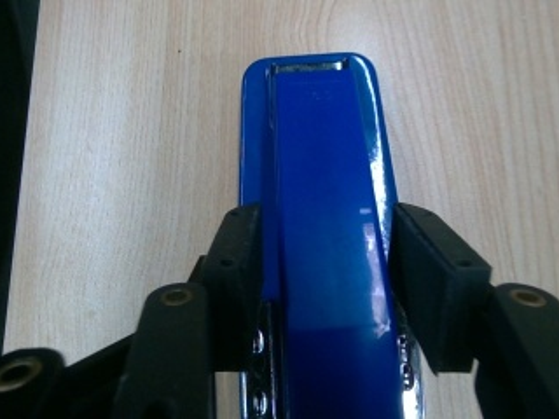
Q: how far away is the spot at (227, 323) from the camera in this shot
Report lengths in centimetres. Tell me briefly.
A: Approximately 7.2 cm.
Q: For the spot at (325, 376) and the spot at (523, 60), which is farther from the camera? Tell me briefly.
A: The spot at (523, 60) sits farther back.
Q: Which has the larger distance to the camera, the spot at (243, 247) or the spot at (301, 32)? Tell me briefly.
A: The more distant is the spot at (301, 32).
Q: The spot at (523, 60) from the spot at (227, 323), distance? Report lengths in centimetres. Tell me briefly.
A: Looks like 14.8 cm.
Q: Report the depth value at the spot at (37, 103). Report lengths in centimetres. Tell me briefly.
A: Close to 15.0 cm.
